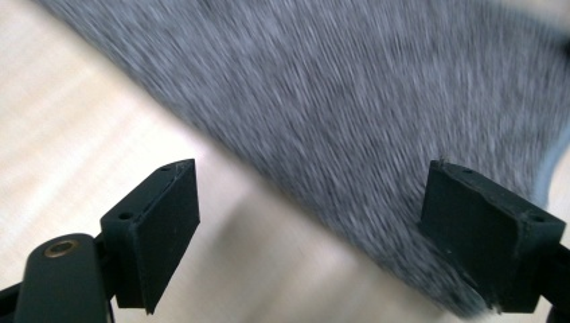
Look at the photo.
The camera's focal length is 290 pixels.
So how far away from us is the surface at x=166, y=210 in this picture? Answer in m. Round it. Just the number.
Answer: 0.07
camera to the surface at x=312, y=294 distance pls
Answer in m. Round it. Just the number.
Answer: 0.11
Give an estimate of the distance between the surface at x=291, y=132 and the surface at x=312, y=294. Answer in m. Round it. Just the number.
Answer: 0.06
